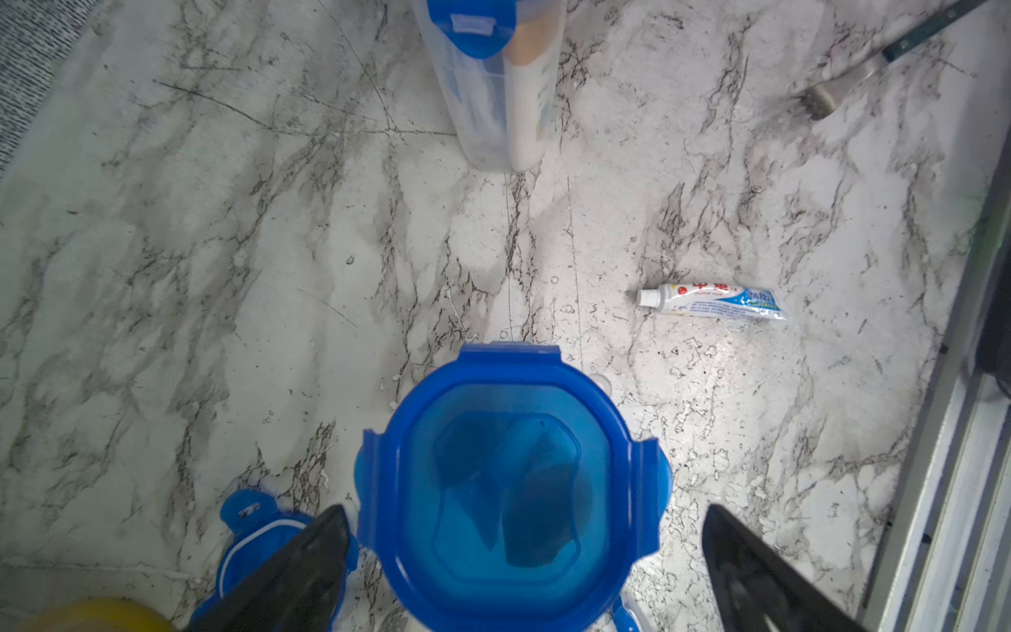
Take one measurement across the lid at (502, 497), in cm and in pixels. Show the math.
Physical size ≈ 8.1 cm
Opposite edges: (401, 402), (612, 601)
Size in the image = √((612 − 401)² + (601 − 402)²) = 290 px
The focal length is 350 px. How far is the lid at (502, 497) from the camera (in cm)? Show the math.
Distance from the camera = focal length × physical size / size in the image = 350 × 8.1 / 290 = 9.8 cm
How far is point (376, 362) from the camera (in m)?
0.249
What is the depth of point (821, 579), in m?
0.240
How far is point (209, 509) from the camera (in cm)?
24.0
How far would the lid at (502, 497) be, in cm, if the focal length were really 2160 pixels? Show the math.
Distance from the camera = focal length × physical size / size in the image = 2160 × 8.1 / 290 = 60.3 cm
